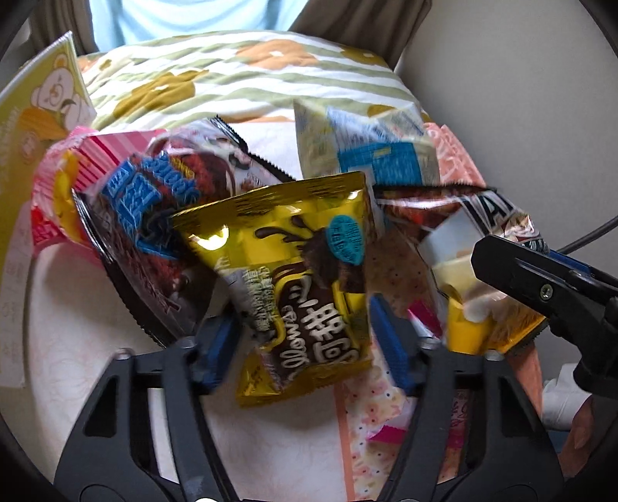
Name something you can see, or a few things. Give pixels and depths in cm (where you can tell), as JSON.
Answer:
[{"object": "pink bag", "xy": [70, 185]}, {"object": "gold chocolate snack bag", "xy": [305, 270], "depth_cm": 9.1}]

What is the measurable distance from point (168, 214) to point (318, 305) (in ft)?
0.232

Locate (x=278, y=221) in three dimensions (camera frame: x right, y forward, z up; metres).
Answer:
(-0.012, 0.093, 0.006)

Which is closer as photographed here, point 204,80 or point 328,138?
point 328,138

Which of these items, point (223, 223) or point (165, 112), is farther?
point (165, 112)

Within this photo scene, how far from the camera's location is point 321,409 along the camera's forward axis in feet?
0.374

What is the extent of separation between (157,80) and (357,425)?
0.862 metres

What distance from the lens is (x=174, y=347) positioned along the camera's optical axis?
6.8 centimetres

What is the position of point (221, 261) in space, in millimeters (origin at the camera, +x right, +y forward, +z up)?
(-32, 84, -9)

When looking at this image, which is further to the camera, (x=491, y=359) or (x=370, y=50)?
(x=370, y=50)

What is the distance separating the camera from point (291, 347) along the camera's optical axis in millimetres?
87

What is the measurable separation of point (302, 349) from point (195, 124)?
0.137 m

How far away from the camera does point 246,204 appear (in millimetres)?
92

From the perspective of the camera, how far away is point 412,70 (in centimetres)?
83.6

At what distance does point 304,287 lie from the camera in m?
0.089

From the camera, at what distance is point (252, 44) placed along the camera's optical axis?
2.135ft

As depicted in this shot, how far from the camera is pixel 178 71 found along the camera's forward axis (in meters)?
0.531

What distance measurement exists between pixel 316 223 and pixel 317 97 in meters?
0.581
